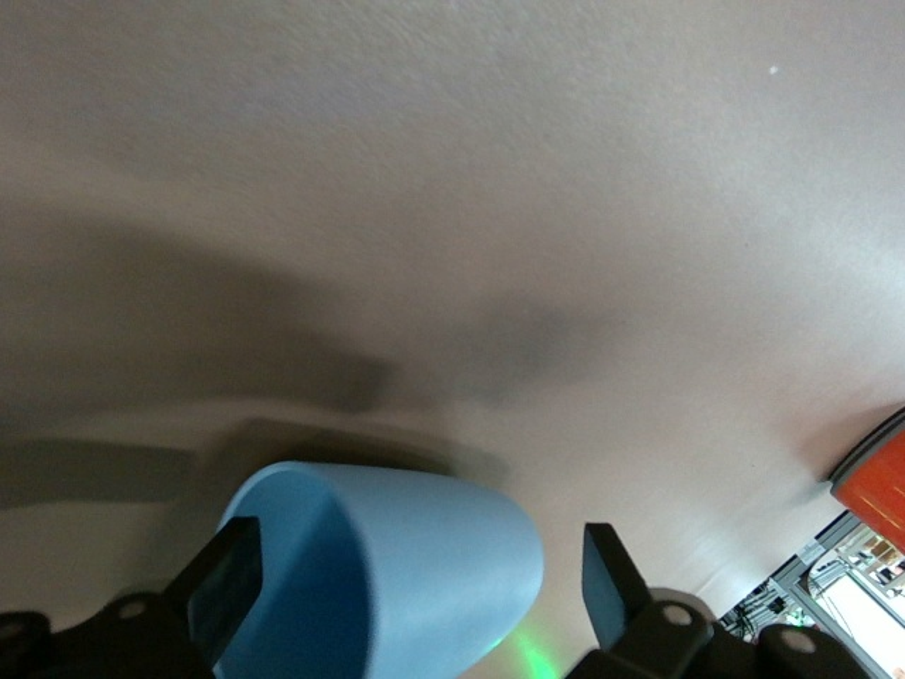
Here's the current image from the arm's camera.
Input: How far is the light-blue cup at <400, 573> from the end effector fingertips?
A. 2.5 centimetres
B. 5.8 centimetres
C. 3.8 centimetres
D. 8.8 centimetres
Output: A. 2.5 centimetres
